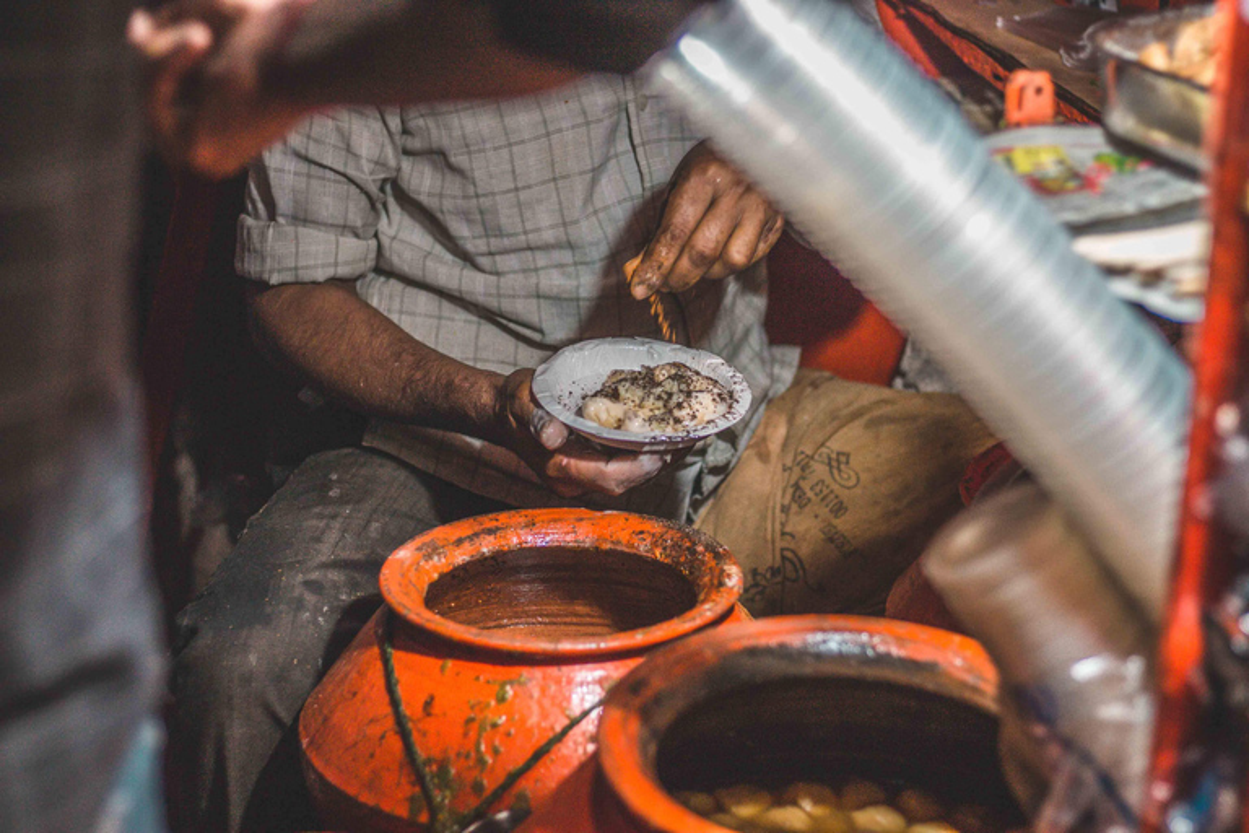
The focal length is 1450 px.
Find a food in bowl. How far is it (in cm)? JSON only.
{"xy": [657, 401], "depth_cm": 97.8}
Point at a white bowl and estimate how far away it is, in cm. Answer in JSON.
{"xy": [630, 357], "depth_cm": 105.7}
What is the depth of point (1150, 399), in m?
0.540
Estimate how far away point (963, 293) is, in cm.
53.8
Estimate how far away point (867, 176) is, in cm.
53.5
